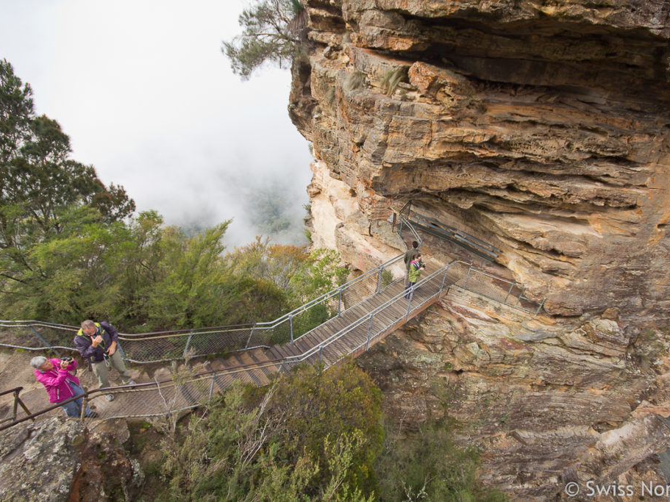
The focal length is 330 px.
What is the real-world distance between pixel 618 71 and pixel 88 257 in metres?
13.2

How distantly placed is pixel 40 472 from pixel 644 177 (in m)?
12.7

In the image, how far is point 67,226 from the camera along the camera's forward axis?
9600mm

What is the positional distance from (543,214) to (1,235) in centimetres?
1497

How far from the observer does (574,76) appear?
7.17m

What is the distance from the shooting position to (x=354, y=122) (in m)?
9.09

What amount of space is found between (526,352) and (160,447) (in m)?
10.2

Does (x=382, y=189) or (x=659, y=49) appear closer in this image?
(x=659, y=49)

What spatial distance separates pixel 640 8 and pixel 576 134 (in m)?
2.70

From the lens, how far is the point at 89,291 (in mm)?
8149

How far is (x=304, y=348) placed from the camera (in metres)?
9.03

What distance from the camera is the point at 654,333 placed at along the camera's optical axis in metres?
10.4

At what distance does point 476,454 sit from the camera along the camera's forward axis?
11742 millimetres

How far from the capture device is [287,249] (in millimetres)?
24611

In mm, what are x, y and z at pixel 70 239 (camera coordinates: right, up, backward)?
(-6191, 258, -7964)

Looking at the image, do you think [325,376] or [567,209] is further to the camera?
[567,209]

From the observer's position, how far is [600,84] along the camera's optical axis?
23.6 feet

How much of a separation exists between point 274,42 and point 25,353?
16.1 m

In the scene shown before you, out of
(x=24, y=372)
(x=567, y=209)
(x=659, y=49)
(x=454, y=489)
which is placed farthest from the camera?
(x=454, y=489)

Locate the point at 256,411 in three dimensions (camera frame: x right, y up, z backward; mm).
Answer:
(-1352, -2793, -5733)

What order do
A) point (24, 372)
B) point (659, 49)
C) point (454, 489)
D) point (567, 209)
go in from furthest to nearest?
point (454, 489) > point (567, 209) > point (24, 372) > point (659, 49)

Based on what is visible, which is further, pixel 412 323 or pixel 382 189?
pixel 412 323

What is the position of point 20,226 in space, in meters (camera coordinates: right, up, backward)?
(-9.18, 0.73, -9.99)
